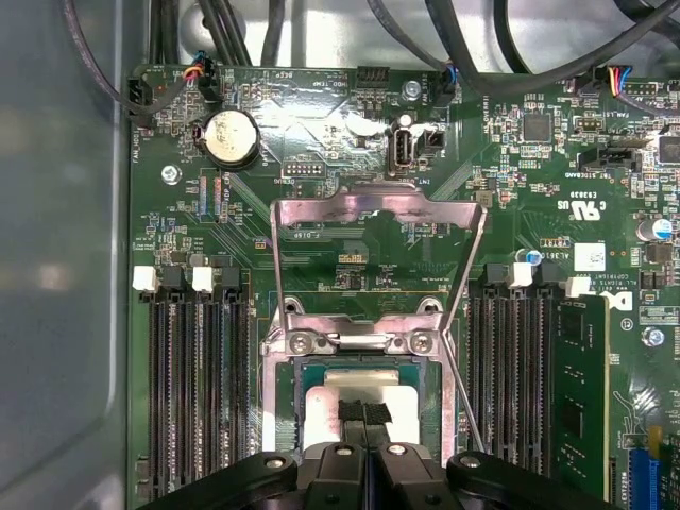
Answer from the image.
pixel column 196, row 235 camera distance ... 16.6cm
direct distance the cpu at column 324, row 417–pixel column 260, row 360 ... 3.3cm
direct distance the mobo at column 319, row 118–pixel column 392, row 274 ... 6.9cm
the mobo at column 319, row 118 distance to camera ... 16.9cm
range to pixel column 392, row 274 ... 16.9cm
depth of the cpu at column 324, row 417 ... 15.9cm
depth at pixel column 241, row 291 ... 16.4cm
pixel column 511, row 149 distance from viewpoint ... 17.2cm
